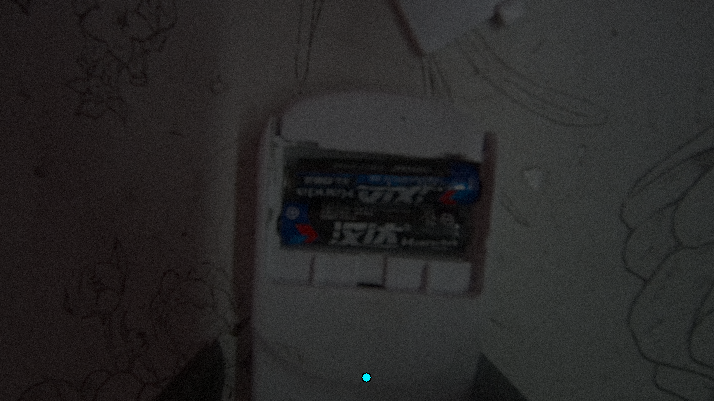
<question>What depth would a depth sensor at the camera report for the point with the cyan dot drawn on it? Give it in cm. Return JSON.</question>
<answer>{"answer_cm": 7.8}</answer>
